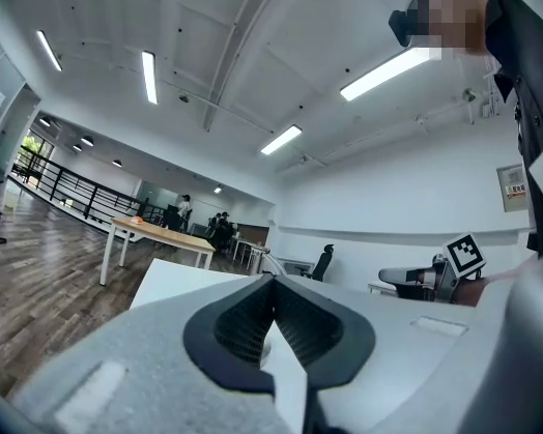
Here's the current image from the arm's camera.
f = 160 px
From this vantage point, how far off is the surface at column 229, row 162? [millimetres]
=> Estimated at 3988 millimetres.
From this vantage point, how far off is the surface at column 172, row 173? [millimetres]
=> Estimated at 4588 millimetres.
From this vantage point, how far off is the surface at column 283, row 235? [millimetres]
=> Estimated at 4409 millimetres.
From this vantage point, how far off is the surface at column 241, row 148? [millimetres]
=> Estimated at 4139 millimetres.
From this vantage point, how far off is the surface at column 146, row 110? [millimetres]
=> Estimated at 2759 millimetres.
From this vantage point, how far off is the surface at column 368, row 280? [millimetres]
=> Estimated at 2191 millimetres.
